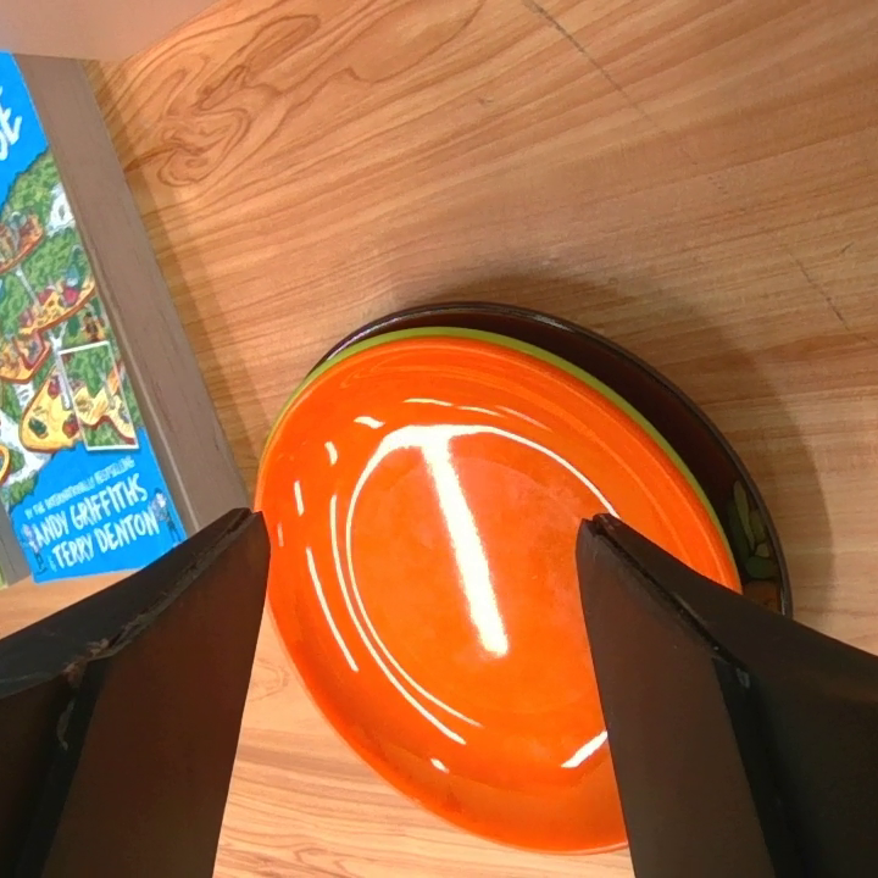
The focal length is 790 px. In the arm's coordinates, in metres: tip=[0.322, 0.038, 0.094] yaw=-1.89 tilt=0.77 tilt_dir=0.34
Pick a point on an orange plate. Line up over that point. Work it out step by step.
Orange plate: pixel (454, 443)
Where the gripper would land: (524, 452)
Gap right in the image ≈ -0.020 m
Gap up in the image ≈ -0.001 m
Image right, in the arm's axes = (cos(yaw), sin(yaw)) = (cos(-1.89), sin(-1.89)) = (-0.314, -0.949)
Image up, in the arm's axes = (-sin(yaw), cos(yaw)) = (0.949, -0.314)
Move = gap right × image right + gap up × image up = -0.020 × (-0.314, -0.949) + (-0.001) × (0.949, -0.314) = (0.005, 0.019) m
New position = tip + move = (0.322, 0.038) + (0.005, 0.019) = (0.327, 0.057) m
Distance to move = √(0.005² + 0.019²) = 0.01965 m
Lined up before moving (within 0.02 m)? 0.01965 < 0.02, so yes
